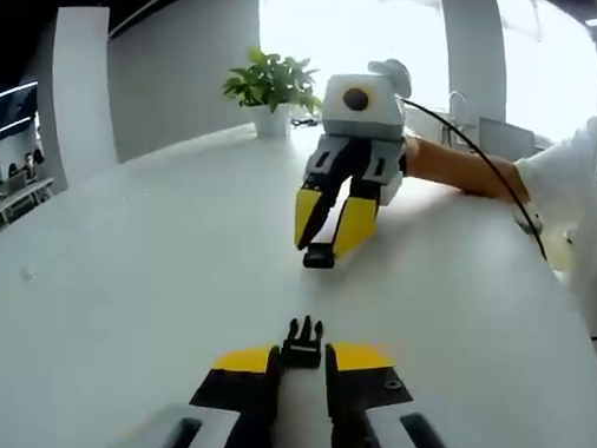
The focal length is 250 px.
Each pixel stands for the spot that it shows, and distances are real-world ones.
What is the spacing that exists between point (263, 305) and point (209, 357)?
0.053m

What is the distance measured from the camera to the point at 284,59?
81.0cm

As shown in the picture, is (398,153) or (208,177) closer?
(398,153)

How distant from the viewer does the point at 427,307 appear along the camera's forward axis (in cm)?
14.9

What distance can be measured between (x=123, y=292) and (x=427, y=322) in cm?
23.6

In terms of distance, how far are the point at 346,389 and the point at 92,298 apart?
21.9 cm

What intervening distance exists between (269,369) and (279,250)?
0.143m

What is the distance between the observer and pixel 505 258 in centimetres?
18.3

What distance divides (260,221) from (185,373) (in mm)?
186

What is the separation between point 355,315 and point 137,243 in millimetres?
241

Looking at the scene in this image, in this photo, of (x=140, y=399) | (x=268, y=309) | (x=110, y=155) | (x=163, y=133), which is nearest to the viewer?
(x=140, y=399)

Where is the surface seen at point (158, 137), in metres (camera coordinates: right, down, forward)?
(-1.746, -1.100, 2.649)

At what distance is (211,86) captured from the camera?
86.35 inches

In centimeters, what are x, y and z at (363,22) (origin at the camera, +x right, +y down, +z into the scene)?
(57.9, -176.7, 160.7)

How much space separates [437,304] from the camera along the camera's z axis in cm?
15.0

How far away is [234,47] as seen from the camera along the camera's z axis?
1946mm

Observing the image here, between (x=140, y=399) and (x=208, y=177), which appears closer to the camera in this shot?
(x=140, y=399)

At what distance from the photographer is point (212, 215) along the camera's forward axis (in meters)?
0.296

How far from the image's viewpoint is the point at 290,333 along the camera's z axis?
0.134m

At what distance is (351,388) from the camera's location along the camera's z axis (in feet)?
0.218

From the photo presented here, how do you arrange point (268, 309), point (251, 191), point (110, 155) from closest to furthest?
point (268, 309) < point (251, 191) < point (110, 155)

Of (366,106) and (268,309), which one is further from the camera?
(366,106)

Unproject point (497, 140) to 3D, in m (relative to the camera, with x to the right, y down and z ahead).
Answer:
(1.289, -0.548, 1.172)
